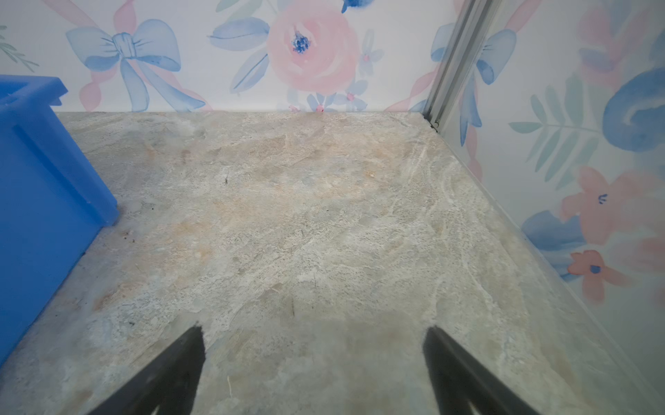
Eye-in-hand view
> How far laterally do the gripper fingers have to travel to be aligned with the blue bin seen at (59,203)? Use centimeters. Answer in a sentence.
Centering the tool tip on the blue bin seen at (59,203) calls for a sideways translation of 20.5 cm to the left.
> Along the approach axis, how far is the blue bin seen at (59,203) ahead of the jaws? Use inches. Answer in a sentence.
Projected onto the approach axis, the distance from the fingertips to the blue bin seen at (59,203) comes to 3.9 in.
